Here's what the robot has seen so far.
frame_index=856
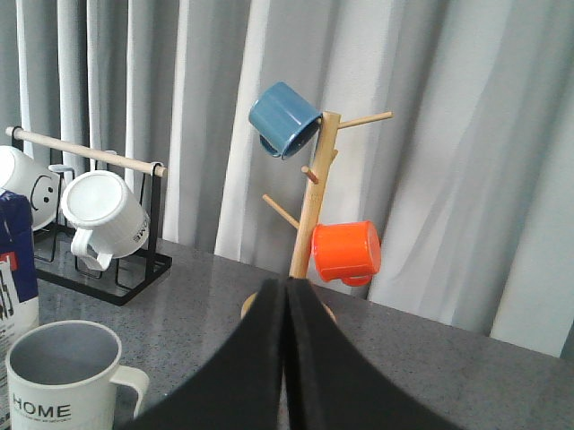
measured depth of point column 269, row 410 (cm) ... 6.0
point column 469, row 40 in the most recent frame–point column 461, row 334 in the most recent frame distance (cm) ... 41.0
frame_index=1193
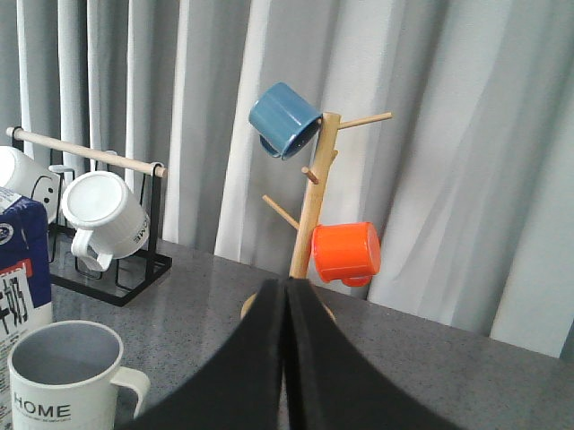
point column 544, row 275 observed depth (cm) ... 61.1
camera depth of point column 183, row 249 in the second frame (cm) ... 76.2
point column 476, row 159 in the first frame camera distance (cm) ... 59.1
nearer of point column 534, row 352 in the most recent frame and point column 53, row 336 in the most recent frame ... point column 53, row 336 in the most recent frame
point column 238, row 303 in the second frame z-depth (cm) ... 63.6
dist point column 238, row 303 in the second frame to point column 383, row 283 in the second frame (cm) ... 22.8
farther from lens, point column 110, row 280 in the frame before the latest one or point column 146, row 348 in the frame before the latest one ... point column 110, row 280 in the frame before the latest one
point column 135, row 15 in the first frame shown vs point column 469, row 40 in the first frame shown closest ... point column 469, row 40 in the first frame shown
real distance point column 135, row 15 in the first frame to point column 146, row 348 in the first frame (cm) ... 47.7
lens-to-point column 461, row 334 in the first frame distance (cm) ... 65.7
